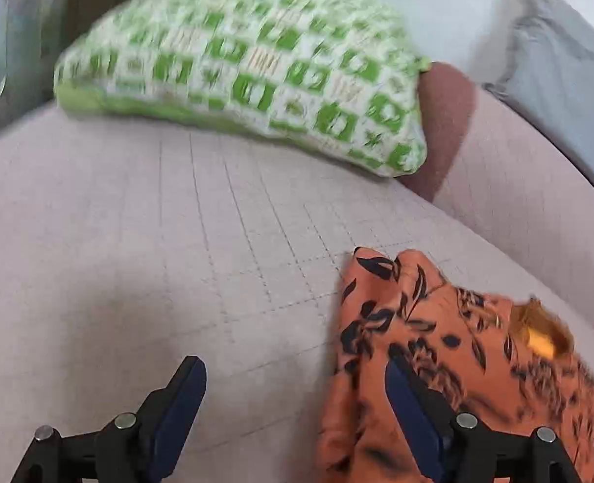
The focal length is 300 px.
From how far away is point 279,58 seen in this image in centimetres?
29.8

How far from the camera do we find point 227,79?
294mm

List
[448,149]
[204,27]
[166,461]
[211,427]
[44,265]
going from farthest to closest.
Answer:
[448,149] → [204,27] → [44,265] → [211,427] → [166,461]

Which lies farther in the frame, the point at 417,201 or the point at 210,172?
the point at 417,201

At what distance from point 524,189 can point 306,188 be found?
407 mm

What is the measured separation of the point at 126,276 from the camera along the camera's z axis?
21.5 centimetres

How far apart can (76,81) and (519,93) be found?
2.483 feet

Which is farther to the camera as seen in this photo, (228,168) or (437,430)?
(228,168)

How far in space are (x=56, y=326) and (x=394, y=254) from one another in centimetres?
34.5

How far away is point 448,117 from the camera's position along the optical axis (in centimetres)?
45.0

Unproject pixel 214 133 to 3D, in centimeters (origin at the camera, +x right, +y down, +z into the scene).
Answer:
(-11.7, -15.6, 40.1)

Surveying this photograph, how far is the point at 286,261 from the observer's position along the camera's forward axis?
0.912 feet

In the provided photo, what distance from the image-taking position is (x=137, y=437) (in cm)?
6.1

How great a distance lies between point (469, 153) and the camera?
0.445 metres

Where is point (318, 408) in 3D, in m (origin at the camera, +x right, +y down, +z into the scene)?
(0.015, 0.116, 0.187)

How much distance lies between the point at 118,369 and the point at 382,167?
0.358 m

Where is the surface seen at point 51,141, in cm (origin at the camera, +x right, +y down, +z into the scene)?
(-34.7, -15.8, 30.5)

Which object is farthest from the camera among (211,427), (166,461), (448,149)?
(448,149)

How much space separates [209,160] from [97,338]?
0.814ft

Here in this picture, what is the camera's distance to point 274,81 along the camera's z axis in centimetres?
30.2

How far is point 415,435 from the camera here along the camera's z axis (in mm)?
74

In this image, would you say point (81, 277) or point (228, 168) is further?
point (228, 168)

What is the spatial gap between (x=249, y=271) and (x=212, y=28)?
0.945ft
